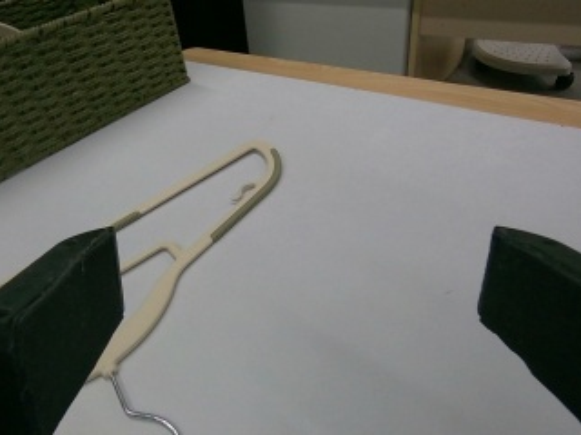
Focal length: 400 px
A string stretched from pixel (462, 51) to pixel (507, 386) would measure seventy-eight inches.
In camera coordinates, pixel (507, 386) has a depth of eight inches.
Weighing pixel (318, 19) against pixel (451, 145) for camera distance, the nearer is pixel (451, 145).
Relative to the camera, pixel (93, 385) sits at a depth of eight inches.
